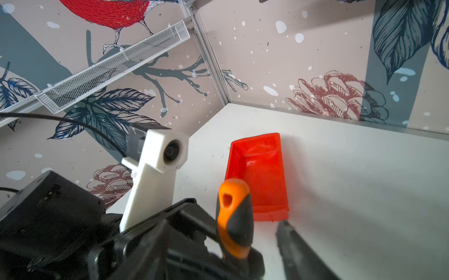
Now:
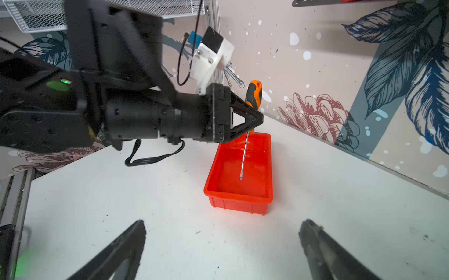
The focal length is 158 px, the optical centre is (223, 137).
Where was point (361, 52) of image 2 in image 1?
[357, 13]
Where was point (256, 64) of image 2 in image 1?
[252, 63]
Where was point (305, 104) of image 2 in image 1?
[313, 88]
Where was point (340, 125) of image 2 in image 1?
[359, 98]
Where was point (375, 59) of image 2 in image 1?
[377, 14]
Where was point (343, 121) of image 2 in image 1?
[362, 93]
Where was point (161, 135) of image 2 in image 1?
moved
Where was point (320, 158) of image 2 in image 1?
[343, 142]
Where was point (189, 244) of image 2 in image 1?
hidden
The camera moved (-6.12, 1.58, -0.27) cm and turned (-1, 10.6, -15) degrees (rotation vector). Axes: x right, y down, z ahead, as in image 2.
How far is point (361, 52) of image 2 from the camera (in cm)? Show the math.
In image 1: (357, 13)
Lens distortion: small, but non-square pixels can throw off triangulation
Estimated depth ≈ 37.1 cm
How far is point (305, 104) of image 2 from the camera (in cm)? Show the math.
In image 1: (313, 88)
Lens distortion: small
With the camera's turn undone = (313, 88) rotated by (1, -10.6, 15) degrees = (287, 109)
Shift in x = 287 - 305 = -18 px
Pixels from centre = 287 - 223 = 64 px
Depth = (focal length · move right - pixels from centre · move ahead) / shift = (158 · (-6.12) - 64 · (-0.27)) / (-18) = (-966.96 - (-17.28)) / (-18) = -949.68 / (-18) = 52.8 cm
